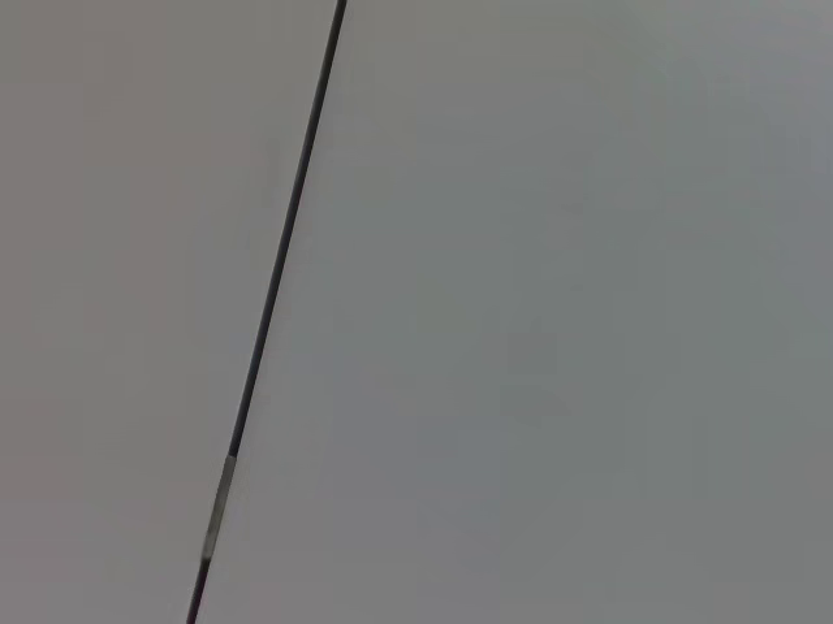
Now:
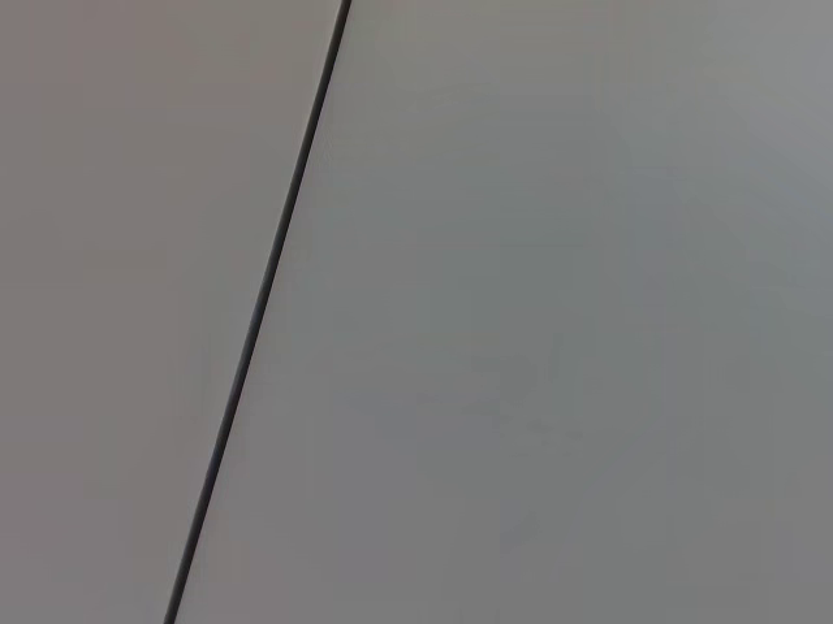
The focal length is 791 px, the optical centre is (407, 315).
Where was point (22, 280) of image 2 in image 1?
[104, 74]
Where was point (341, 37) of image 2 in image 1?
out of view
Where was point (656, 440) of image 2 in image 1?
[681, 215]
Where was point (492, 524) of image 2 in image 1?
[532, 289]
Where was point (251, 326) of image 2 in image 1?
[313, 117]
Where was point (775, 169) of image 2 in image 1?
out of view
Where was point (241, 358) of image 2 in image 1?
[305, 146]
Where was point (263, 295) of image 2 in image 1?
[322, 88]
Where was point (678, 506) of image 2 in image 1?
[698, 272]
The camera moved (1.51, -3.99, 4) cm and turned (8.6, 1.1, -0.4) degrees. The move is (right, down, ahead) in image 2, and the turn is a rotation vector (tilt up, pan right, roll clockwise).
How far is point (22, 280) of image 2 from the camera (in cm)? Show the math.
In image 1: (104, 74)
Lens distortion: small
Without the rotation = (104, 74) rotated by (-8.6, -1.1, 0.4) degrees = (98, 196)
Disparity in y = 196 − 280 = -84 px
Pixels from centre = 196 − 315 = -119 px
Depth = (focal length × move down − pixels from centre × move ahead) ÷ disparity = (791 × (-3.99) − (-119) × 4) ÷ (-84) = (-3156.09 − (-476)) ÷ (-84) = -2680.09 ÷ (-84) = 31.9 cm
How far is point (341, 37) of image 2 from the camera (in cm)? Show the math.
In image 1: out of view, so can't triangulate
Depth ≈ 35.5 cm
